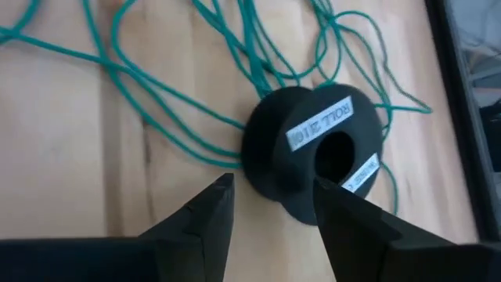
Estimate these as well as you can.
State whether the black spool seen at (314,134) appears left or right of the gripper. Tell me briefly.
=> Right, judging by the image.
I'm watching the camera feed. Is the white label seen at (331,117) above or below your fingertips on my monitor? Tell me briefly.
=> The white label seen at (331,117) appears above the fingertips in the image.
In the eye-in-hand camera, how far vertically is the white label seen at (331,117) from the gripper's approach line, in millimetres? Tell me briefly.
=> Offset is 26 mm up.
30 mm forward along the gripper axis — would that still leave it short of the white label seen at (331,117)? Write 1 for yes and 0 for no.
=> 0
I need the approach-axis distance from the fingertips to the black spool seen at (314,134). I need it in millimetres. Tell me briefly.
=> 9 mm forward.
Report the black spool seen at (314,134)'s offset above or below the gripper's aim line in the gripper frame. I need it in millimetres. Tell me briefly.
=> Offset is 20 mm up.
